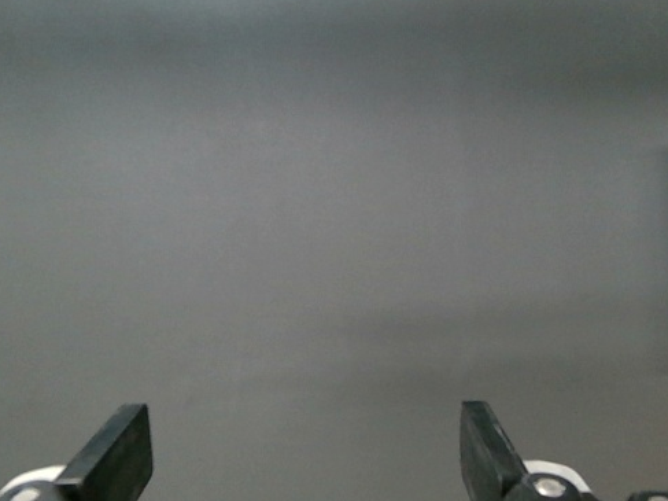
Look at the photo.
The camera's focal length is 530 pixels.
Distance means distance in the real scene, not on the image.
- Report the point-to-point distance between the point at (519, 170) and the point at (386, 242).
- 16.1cm
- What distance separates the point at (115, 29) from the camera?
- 56.1cm
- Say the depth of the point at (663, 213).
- 56.0cm
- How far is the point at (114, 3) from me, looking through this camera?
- 55.9cm
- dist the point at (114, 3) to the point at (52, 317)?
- 34.6cm
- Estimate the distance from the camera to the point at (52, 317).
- 58.7cm
